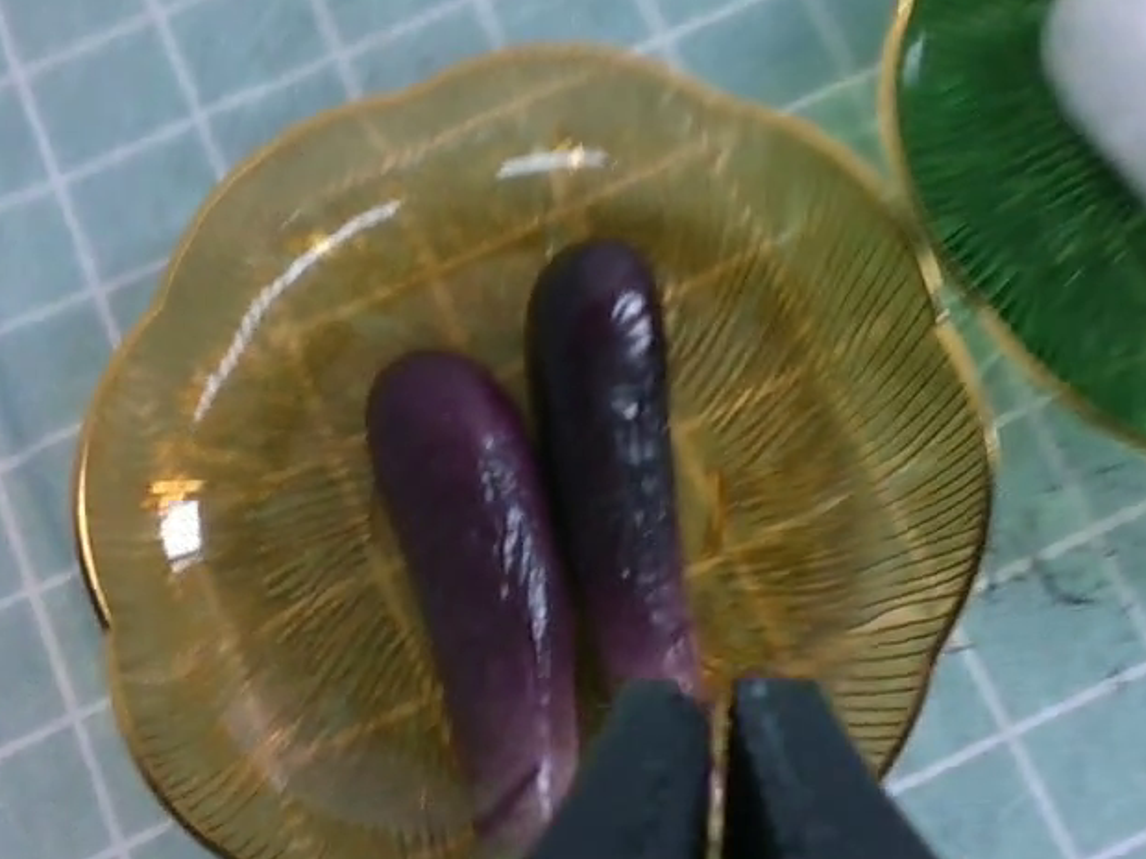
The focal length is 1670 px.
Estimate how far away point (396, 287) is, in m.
0.49
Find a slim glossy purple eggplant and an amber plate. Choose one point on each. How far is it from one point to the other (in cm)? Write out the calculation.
Slim glossy purple eggplant: pixel (461, 484), depth ~ 44.5 cm
Amber plate: pixel (379, 231), depth ~ 48.4 cm
Gap across the image ~ 7.7 cm
Depth gap = 48.4 - 44.5 = 3.9 cm
Total distance = sqrt(gap across the image**2 + depth gap**2) = sqrt(7.7**2 + 3.9**2) = 8.6 cm
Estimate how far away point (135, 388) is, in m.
0.47
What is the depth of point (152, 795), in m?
0.47
